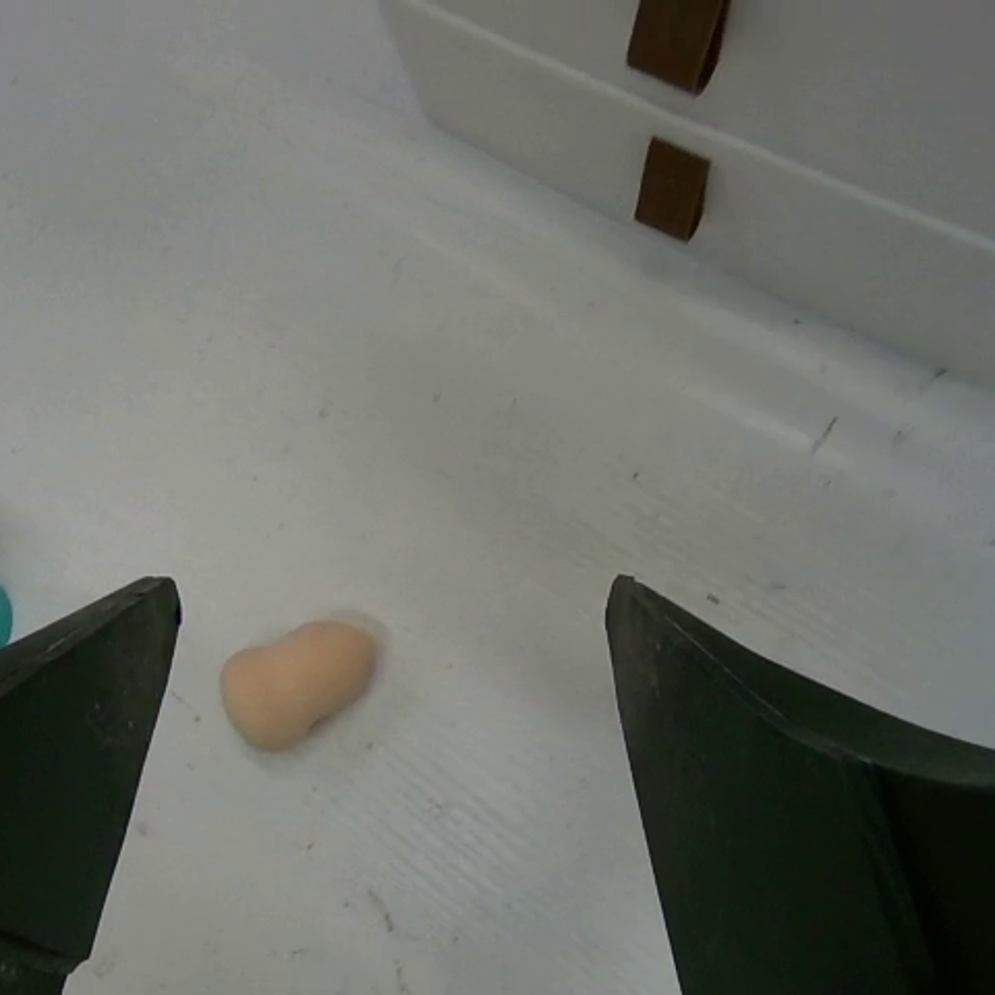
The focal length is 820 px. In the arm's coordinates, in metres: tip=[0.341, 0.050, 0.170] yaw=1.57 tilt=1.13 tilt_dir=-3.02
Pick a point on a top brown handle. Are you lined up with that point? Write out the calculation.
Top brown handle: pixel (676, 32)
Where the gripper would land if lowered vertically: (510, 650)
Gap right in the picture: about 0.060 m
Gap up in the picture: about 0.140 m
Picture right, in the arm's axes = (cos(yaw), sin(yaw)) = (cos(1.57), sin(1.57)) = (0.001, 1.000)
Picture up, in the arm's axes = (-sin(yaw), cos(yaw)) = (-1.000, 0.001)
Move = gap right * picture right + gap up * picture up = 0.060 * (0.001, 1.000) + 0.140 * (-1.000, 0.001) = (-0.140, 0.060) m
Target = tip + move = (0.341, 0.050) + (-0.140, 0.060) = (0.201, 0.110) m
Distance to move = sqrt((-0.140)^2 + 0.060^2) = 0.152 m
Lined up (within 0.02 m)? 0.152 >= 0.02, so no
